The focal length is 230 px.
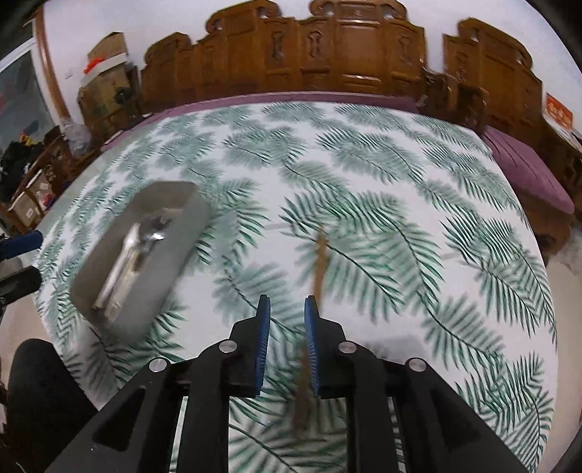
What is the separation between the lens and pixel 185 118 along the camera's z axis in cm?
68.7

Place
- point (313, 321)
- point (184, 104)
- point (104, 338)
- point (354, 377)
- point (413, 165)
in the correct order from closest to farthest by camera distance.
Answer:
point (354, 377)
point (313, 321)
point (104, 338)
point (413, 165)
point (184, 104)

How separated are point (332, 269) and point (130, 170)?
1.869 feet

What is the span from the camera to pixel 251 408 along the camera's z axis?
147 millimetres

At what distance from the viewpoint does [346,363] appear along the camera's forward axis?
71mm

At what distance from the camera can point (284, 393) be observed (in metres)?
0.154

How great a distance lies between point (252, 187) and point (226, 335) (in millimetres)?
218

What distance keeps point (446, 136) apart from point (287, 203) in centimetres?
44.1

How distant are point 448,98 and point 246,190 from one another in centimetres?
66.0

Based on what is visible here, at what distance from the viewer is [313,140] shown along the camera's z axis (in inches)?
16.47

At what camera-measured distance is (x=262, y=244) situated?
260 mm

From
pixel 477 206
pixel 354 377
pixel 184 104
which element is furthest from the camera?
pixel 184 104

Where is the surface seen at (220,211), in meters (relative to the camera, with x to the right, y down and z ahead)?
(-0.098, -0.035, 0.308)

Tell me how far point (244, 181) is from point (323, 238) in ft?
0.550

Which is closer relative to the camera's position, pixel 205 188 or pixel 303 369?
pixel 303 369

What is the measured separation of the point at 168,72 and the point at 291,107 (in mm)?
1466

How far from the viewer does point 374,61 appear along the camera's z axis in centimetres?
87.9

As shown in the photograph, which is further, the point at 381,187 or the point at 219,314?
the point at 381,187

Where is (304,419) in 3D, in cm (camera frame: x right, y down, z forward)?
(1.1, 14.3, 13.8)

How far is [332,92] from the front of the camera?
3.407 feet

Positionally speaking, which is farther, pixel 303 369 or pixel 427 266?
pixel 427 266

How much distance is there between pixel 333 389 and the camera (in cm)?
6.3

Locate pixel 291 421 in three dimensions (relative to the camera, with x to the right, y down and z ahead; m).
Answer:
(0.001, 0.145, 0.137)
